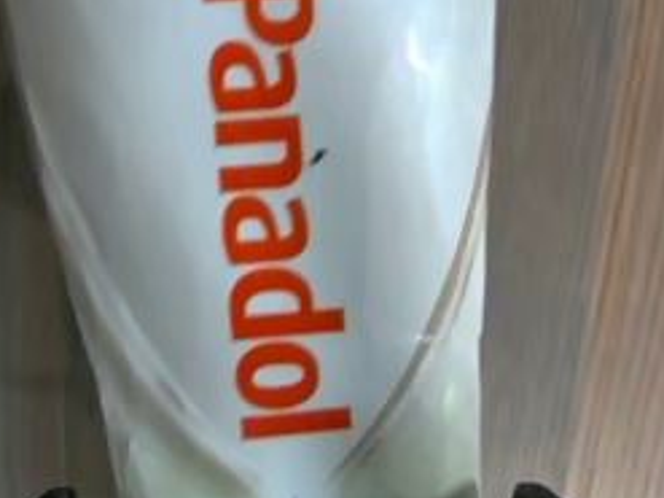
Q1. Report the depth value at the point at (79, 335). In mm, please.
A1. 129 mm.

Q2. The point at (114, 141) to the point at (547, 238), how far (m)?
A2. Close to 0.071 m.

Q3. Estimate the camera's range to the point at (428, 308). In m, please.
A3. Looks like 0.093 m.

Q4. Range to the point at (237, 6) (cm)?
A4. Roughly 8.3 cm from the viewpoint.

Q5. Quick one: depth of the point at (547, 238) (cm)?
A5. About 13.2 cm from the camera.

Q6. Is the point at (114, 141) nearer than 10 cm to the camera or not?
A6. yes

